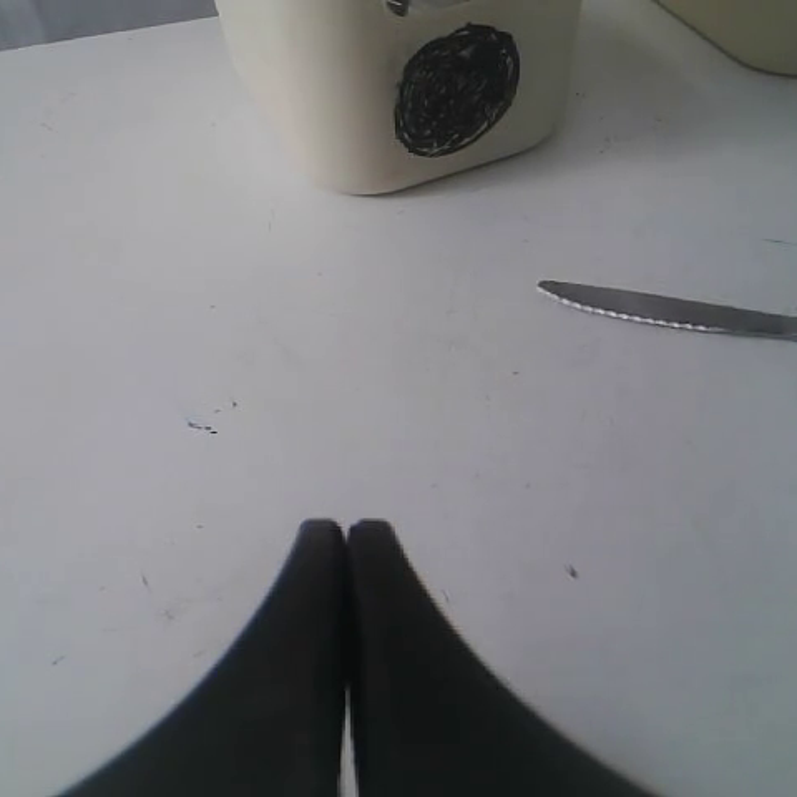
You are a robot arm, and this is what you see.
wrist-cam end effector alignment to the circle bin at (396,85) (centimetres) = right 2.6, up 5.9
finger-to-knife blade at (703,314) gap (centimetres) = 26.1
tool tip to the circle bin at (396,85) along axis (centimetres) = 28.8
